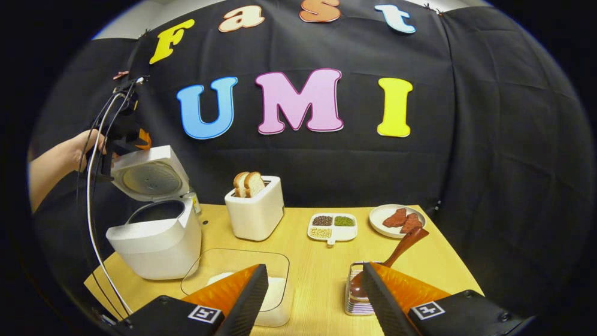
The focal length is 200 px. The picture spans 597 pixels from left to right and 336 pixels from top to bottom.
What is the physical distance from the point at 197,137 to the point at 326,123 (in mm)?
597

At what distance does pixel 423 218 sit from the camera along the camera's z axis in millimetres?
538

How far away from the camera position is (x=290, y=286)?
0.343 meters

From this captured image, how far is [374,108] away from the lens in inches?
30.03

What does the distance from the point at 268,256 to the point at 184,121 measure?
0.789 metres

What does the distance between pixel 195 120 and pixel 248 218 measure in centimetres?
60.1

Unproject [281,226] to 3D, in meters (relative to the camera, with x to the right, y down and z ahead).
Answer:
(-0.062, 0.226, 0.630)

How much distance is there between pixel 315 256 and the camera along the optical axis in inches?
18.42

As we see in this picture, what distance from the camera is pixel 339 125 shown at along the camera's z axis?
2.597 feet

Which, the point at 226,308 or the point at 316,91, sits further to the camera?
the point at 316,91

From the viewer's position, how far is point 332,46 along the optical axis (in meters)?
0.701

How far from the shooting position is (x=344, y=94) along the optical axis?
0.756m

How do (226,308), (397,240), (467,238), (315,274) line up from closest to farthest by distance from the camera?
1. (226,308)
2. (315,274)
3. (397,240)
4. (467,238)

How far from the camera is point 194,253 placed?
0.406 meters

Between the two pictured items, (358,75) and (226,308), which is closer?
(226,308)

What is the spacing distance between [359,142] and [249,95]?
530 mm

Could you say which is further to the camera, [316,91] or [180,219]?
[316,91]

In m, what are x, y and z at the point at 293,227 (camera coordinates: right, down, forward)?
(-0.020, 0.226, 0.624)

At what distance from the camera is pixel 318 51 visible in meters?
0.711

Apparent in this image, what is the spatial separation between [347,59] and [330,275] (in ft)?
2.990

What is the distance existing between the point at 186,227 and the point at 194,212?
0.116 meters

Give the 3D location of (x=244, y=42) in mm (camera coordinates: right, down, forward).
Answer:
(-269, -672, 699)

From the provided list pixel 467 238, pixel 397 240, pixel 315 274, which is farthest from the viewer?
pixel 467 238
